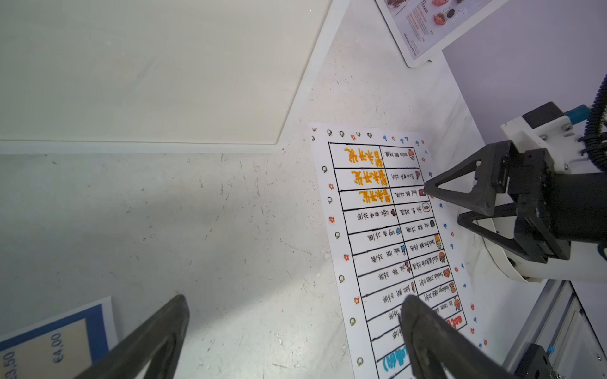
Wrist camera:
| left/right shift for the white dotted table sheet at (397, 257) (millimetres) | right 111 |
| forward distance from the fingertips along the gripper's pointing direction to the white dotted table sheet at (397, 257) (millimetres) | 117 |
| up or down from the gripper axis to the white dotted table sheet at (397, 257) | down |
